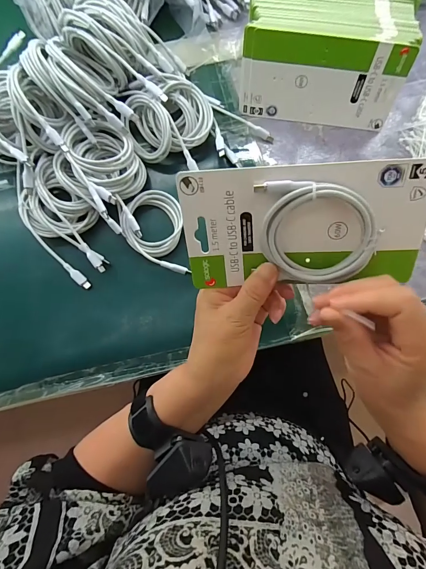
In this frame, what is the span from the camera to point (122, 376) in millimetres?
389

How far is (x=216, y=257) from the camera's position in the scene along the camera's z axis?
0.267 meters

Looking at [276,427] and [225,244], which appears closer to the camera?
[225,244]

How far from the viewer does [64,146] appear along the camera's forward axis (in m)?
0.386

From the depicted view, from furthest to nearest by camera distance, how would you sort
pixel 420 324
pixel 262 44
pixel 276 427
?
1. pixel 276 427
2. pixel 262 44
3. pixel 420 324

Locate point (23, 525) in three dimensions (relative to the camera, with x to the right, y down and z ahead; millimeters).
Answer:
(-146, 186, 256)

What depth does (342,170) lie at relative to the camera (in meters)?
0.215

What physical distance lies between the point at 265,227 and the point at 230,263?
0.048 m

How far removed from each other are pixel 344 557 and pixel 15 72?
1.819 ft

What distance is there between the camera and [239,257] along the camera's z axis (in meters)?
0.265

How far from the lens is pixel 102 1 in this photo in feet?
1.232

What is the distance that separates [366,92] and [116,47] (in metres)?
0.306

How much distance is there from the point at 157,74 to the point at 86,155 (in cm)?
13.5

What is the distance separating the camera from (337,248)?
0.804 feet

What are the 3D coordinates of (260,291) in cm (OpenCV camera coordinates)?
(3.9, 0.6, 25.7)

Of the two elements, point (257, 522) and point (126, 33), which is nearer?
point (257, 522)

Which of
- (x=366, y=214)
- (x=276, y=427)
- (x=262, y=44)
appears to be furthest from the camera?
(x=276, y=427)

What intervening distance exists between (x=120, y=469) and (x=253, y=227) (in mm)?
265

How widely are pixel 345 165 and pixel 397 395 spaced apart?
0.536 feet

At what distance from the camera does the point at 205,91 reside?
45.3 cm

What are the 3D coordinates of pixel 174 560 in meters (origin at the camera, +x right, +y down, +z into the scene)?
(-0.024, 0.177, 0.207)

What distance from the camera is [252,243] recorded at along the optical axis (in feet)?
0.839

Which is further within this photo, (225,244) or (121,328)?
(121,328)
